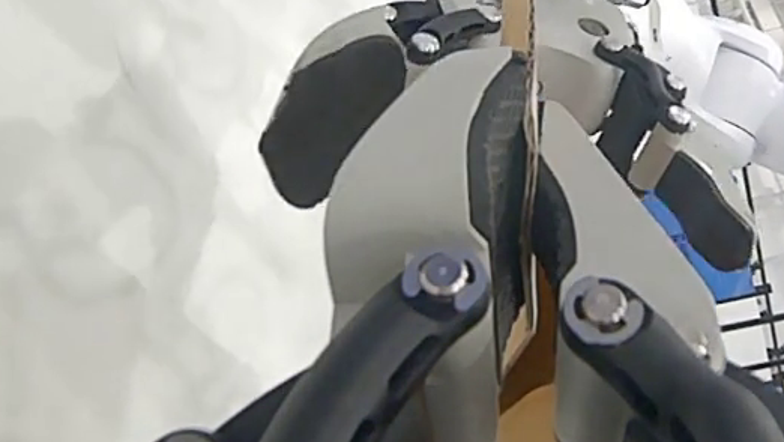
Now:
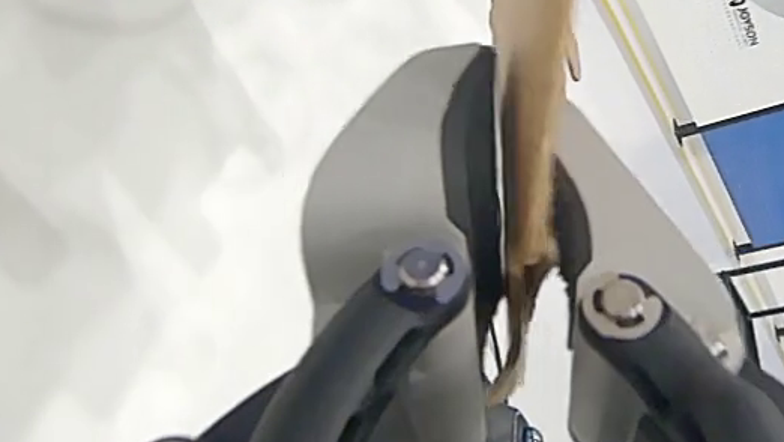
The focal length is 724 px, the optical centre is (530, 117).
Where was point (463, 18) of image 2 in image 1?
hidden
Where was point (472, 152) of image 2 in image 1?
moved
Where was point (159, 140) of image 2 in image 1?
[124, 338]
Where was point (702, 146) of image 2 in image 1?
hidden
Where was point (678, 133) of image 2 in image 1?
hidden
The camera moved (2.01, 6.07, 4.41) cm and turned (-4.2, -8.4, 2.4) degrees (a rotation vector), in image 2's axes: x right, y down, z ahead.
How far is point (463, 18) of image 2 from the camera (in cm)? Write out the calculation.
In image 1: hidden, so can't triangulate
Depth by eye ~ 55.7 cm
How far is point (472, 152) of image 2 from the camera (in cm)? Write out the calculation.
In image 1: it moved, so can't triangulate
Depth by eye ~ 11.2 cm
